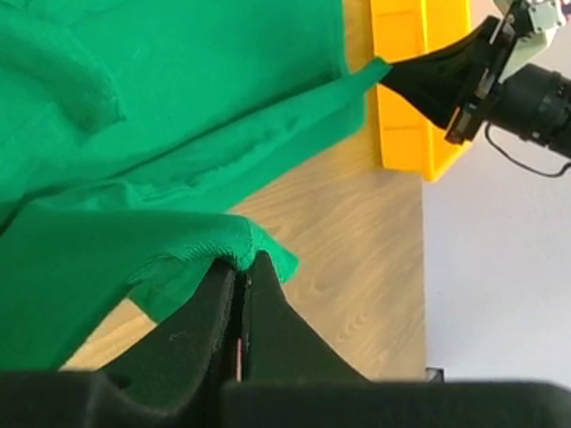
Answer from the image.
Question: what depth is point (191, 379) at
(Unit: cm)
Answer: That's 7.5cm.

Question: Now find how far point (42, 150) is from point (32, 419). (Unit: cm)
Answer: Roughly 26.9cm in a straight line.

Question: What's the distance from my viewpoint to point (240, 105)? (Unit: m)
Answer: Approximately 0.441m.

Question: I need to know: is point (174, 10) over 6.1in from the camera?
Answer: yes

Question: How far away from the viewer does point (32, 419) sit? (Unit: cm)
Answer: Roughly 3.3cm from the viewpoint.

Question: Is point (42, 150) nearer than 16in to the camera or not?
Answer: yes

